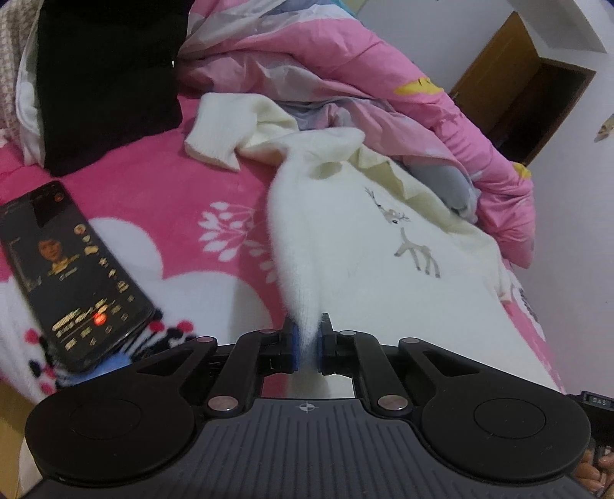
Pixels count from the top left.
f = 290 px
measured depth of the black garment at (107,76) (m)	0.215
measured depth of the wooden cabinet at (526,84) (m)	1.784
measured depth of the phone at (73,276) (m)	0.144
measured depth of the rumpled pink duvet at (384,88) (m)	0.505
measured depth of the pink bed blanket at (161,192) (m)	0.245
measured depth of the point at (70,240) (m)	0.157
